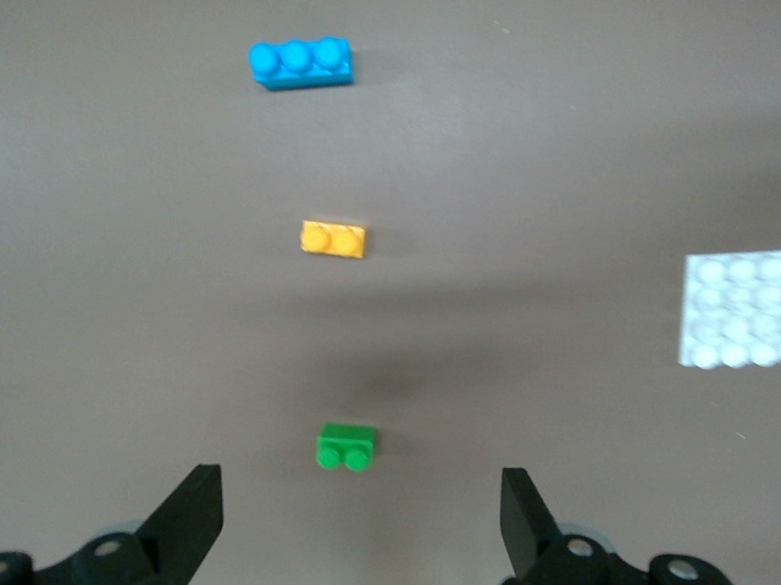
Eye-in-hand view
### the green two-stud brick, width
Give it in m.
0.044

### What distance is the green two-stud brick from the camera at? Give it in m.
0.536

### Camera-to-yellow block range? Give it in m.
0.491

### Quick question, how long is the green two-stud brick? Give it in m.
0.064

